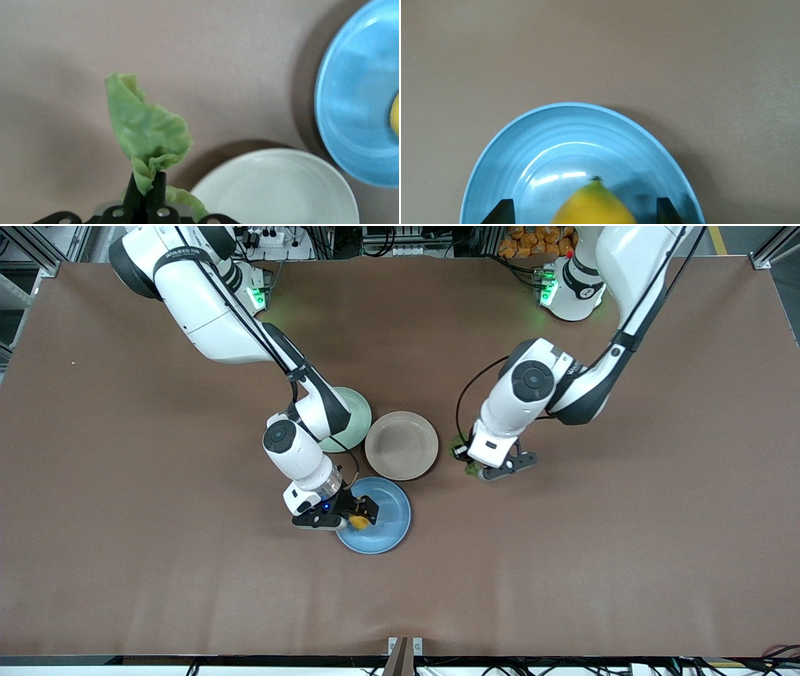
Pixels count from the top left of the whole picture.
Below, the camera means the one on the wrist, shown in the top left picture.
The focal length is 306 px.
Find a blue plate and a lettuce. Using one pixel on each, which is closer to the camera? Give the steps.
Blue plate: at (361, 105), depth ≈ 30.3 cm
Lettuce: at (148, 133), depth ≈ 14.8 cm
Compare the depths: 14.8 < 30.3
Closer: lettuce
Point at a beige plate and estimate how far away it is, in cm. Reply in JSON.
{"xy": [283, 206], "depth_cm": 31.1}
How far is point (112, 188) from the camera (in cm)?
28.9
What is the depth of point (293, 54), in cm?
29.0
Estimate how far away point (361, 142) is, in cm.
30.9
